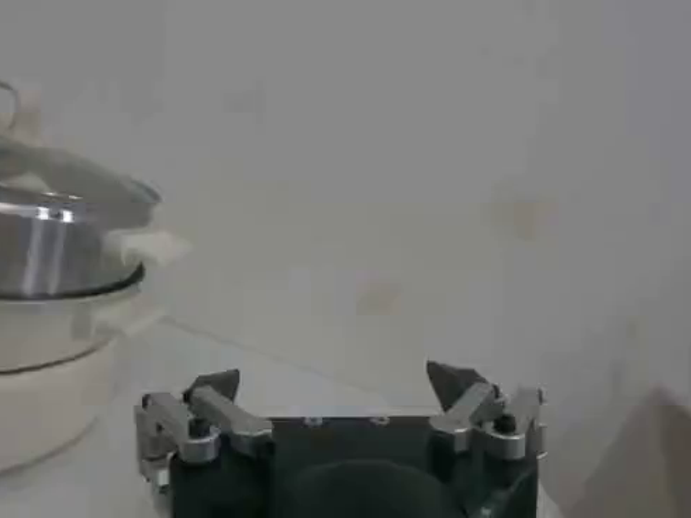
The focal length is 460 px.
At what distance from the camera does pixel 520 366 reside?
708mm

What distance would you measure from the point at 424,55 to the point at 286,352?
47.4cm

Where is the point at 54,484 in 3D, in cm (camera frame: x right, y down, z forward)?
(-22.6, 17.5, 33.5)

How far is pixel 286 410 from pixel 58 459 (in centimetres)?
26.0

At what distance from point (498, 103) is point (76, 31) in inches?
24.63

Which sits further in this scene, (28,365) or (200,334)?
(200,334)

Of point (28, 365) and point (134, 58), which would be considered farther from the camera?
point (134, 58)

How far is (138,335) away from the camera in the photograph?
2.057 ft

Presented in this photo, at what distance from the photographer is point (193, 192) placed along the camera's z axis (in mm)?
681

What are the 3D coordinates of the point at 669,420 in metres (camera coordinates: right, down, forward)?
(0.474, 0.237, 0.697)

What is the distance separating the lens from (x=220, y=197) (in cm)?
68.0

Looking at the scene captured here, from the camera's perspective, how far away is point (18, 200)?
26.9cm

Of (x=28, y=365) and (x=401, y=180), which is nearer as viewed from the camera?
(x=28, y=365)

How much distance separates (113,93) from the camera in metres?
0.669

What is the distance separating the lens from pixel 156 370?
0.549 metres

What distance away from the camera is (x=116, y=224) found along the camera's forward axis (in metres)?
0.337

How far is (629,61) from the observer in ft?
2.103

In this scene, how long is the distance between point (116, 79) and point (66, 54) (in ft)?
0.279

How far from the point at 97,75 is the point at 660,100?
0.802m

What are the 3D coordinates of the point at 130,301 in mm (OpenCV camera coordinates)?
(-183, 36, 376)

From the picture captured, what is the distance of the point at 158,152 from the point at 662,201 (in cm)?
73.1
